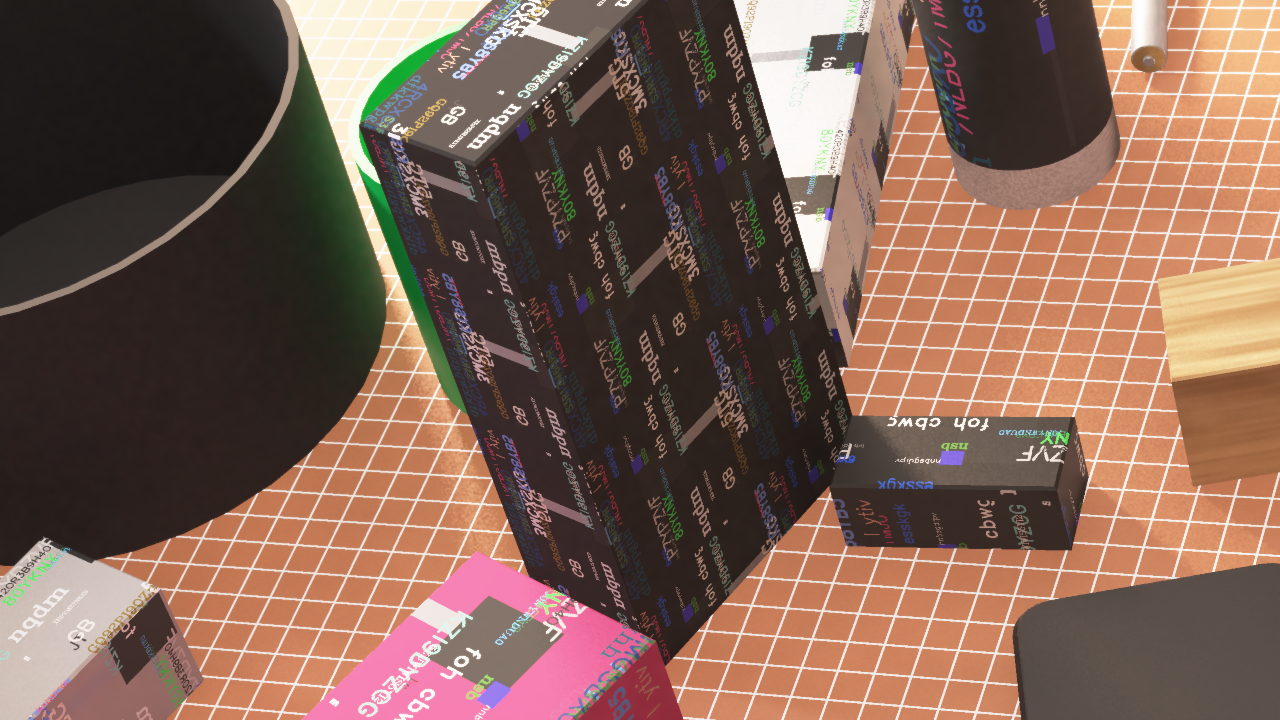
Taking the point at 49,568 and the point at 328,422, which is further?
the point at 328,422

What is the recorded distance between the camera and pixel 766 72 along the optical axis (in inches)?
43.69

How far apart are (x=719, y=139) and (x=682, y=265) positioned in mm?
32

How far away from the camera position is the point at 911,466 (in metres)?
0.998

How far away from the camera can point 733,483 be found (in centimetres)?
99.9

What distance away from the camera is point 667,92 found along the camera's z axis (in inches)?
36.59

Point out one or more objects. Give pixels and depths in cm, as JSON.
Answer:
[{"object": "box", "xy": [960, 482], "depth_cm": 99.0}]

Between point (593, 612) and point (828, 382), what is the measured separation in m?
0.138

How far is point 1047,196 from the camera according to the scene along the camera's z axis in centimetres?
109.3

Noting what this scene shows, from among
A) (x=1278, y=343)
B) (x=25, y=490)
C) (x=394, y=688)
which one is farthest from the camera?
(x=25, y=490)

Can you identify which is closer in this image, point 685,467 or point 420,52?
point 685,467

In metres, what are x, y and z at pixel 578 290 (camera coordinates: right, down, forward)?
(-0.015, -0.017, 0.926)

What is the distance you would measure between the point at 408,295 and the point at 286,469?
63 mm

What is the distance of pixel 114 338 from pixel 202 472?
0.057 m

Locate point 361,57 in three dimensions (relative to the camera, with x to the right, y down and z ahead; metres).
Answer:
(-0.089, -0.096, 1.228)

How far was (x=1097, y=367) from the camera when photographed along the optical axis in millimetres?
1043

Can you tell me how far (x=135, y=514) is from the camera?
1074 millimetres

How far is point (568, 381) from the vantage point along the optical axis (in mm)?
933
